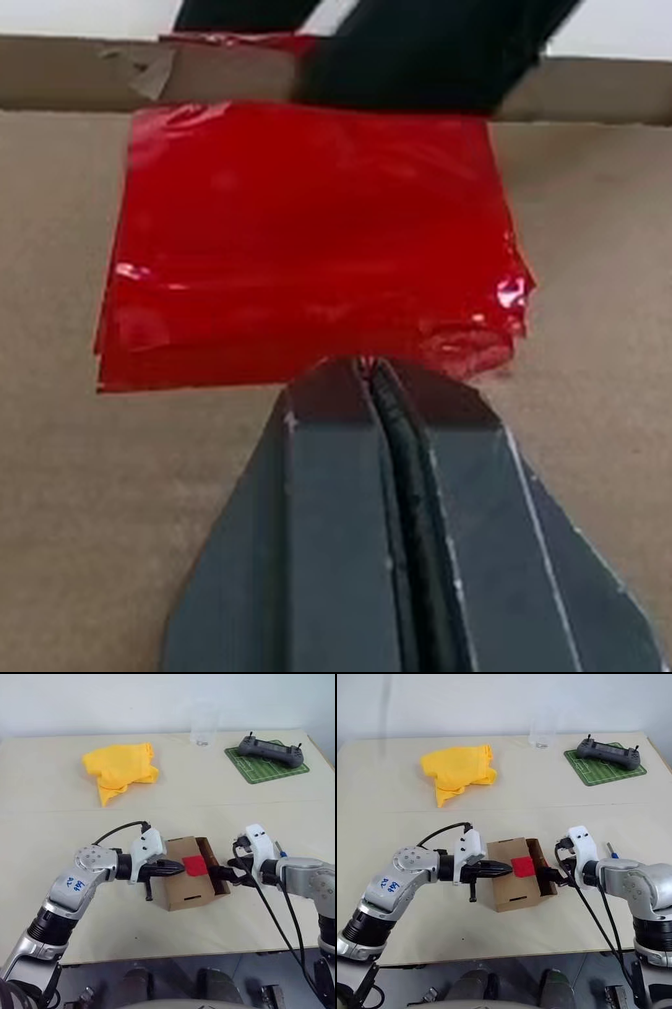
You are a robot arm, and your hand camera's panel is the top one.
The actual distance between the spot at (x=436, y=378) and the spot at (x=595, y=415) is close to 0.028 m.
The actual distance between the spot at (x=168, y=555) and the spot at (x=222, y=361) is close to 0.024 m.
The actual distance between the spot at (x=189, y=84) and the spot at (x=121, y=574) is close to 0.091 m.
The depth of the spot at (x=121, y=574) is 0.093 m.
The spot at (x=595, y=415) is farther from the camera than the spot at (x=436, y=378) by 0.021 m.
Of the spot at (x=100, y=147) and the spot at (x=189, y=84), nearest the camera position is the spot at (x=100, y=147).
